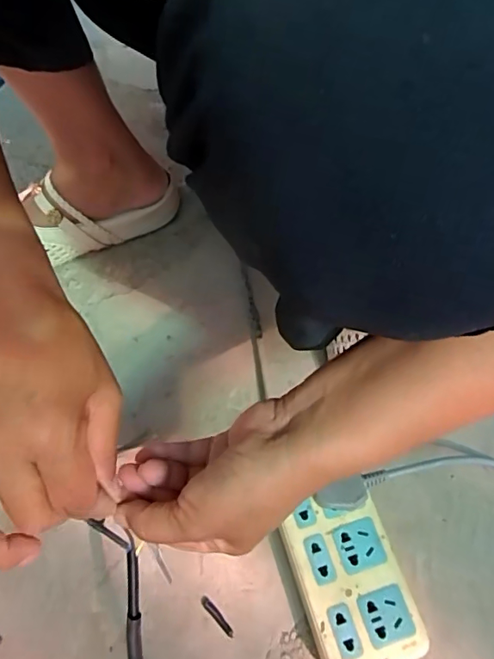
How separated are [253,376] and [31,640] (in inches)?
10.99

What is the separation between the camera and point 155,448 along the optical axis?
315 mm

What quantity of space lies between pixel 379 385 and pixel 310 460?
0.05m

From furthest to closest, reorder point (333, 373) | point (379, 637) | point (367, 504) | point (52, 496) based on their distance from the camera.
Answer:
1. point (367, 504)
2. point (379, 637)
3. point (333, 373)
4. point (52, 496)

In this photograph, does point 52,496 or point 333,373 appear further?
point 333,373

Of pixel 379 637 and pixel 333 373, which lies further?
pixel 379 637

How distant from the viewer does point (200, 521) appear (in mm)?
250

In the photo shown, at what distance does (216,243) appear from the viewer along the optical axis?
56.4cm

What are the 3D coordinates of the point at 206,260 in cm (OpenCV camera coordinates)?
(-4.5, -7.7, 55.4)

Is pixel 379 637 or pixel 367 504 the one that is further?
pixel 367 504

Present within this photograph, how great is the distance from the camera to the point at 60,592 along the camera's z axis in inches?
15.64

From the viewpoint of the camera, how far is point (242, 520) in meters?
0.25

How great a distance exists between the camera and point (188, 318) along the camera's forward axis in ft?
1.70

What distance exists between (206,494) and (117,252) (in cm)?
38.6

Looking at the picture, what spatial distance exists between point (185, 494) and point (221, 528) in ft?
0.09

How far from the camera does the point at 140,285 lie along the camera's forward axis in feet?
1.78

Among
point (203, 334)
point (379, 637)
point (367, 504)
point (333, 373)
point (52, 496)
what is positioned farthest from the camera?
point (203, 334)

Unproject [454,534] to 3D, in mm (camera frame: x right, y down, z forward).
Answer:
(178, 176, 425)

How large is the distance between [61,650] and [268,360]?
290mm

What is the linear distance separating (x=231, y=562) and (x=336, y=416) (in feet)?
0.76

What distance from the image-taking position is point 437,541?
421 mm

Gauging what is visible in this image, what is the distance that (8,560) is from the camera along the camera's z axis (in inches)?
9.07

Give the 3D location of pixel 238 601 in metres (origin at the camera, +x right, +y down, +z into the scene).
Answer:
(-0.007, 0.218, 0.396)
